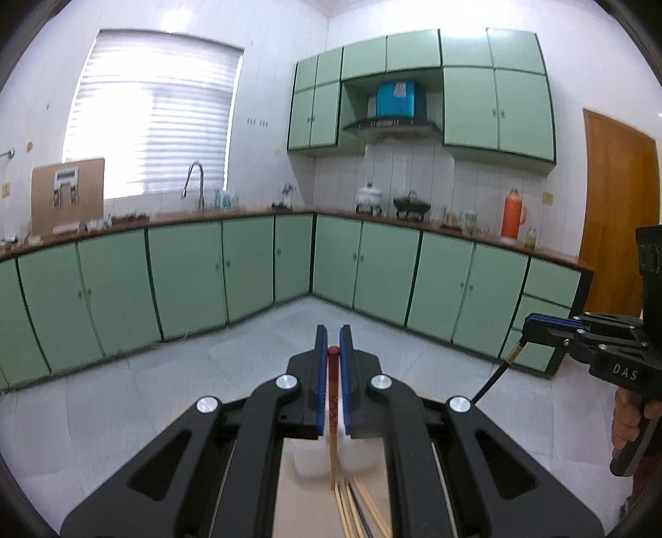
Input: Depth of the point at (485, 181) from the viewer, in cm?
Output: 165.3cm
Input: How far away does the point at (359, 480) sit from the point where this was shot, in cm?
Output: 31.2cm
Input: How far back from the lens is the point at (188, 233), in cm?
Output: 128.7cm
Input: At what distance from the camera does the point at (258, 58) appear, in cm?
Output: 170.9cm
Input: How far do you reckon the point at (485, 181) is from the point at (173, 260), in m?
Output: 2.250m
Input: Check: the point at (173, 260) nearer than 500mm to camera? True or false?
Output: False
